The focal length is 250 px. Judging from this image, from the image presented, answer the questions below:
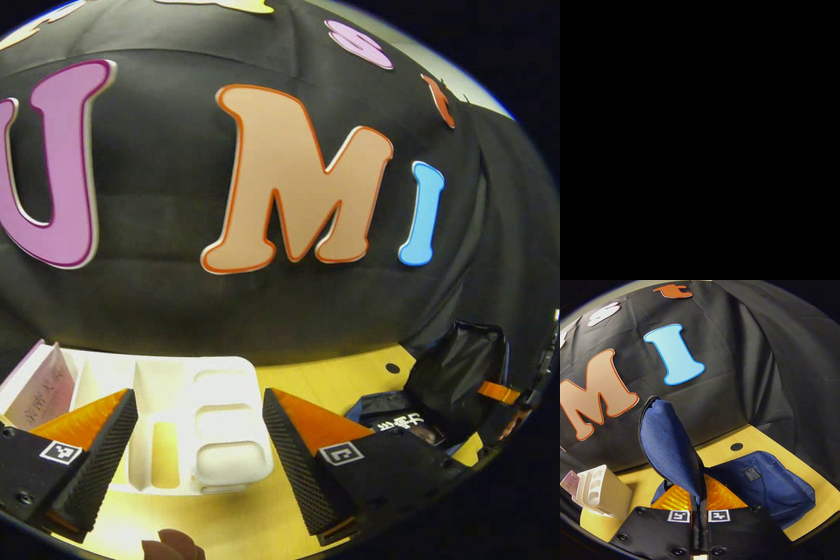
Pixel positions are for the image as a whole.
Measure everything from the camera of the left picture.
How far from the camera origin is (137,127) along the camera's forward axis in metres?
0.230

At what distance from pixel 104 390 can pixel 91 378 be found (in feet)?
0.139

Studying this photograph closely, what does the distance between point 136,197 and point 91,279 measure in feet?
0.548

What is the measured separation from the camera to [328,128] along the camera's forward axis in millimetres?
330

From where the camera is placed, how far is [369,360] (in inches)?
28.36

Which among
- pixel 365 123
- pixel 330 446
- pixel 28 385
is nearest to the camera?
pixel 330 446

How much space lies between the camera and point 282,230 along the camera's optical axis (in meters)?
0.384

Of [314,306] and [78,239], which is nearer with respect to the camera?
[78,239]

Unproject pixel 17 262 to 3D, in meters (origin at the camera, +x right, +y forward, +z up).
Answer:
(-0.422, 0.236, 0.038)

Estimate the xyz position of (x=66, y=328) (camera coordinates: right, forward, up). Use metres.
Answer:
(-0.394, 0.333, -0.109)

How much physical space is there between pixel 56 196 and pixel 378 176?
529 mm

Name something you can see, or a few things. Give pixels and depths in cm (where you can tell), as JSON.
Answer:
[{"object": "pink-and-white book", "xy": [42, 389], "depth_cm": 19.0}, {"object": "white bookshelf", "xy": [203, 423], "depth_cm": 27.5}, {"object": "schoolbag", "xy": [391, 408]}]

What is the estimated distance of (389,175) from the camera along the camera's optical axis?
1.422 feet

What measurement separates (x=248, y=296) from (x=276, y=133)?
305mm

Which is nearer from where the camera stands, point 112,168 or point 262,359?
point 112,168

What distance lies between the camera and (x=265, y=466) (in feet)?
0.780

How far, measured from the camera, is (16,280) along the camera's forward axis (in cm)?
24.8

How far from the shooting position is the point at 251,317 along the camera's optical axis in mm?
469
